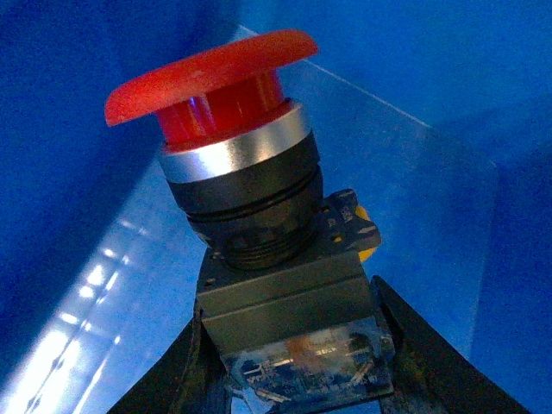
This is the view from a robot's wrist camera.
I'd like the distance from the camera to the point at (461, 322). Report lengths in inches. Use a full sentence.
The point at (461, 322) sits 10.6 in from the camera.
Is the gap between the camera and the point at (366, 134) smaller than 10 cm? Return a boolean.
false
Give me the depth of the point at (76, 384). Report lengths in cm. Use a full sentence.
Seen from the camera, the point at (76, 384) lies at a depth of 20.1 cm.
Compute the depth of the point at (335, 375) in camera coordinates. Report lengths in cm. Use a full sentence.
The point at (335, 375) has a depth from the camera of 7.5 cm.
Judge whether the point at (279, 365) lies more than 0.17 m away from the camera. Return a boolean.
false
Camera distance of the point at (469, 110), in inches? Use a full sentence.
From the lens, the point at (469, 110) is about 11.6 in away.
